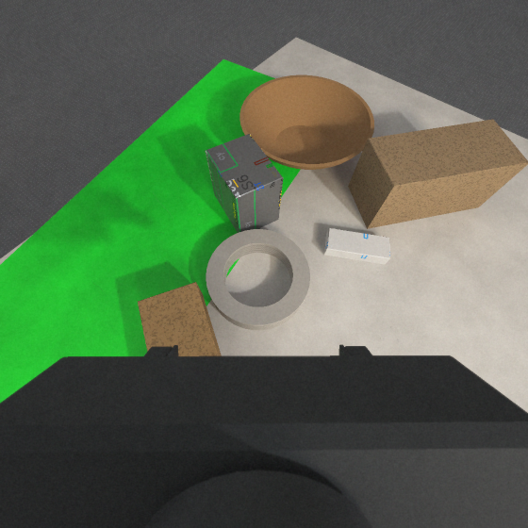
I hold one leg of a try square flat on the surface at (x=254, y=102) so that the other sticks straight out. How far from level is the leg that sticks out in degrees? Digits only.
36

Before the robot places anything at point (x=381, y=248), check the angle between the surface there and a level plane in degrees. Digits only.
0

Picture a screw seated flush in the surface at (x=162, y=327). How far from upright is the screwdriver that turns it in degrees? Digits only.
0

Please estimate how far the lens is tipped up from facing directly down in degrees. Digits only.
25

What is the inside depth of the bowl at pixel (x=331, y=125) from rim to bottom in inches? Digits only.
1.8

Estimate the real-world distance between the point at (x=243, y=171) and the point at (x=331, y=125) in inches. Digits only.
7.9

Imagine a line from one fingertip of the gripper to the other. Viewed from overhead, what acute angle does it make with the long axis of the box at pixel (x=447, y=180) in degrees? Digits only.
12

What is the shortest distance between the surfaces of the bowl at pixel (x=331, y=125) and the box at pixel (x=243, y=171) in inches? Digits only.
0.3

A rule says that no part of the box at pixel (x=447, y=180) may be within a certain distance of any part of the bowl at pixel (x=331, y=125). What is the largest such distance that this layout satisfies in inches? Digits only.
0.2

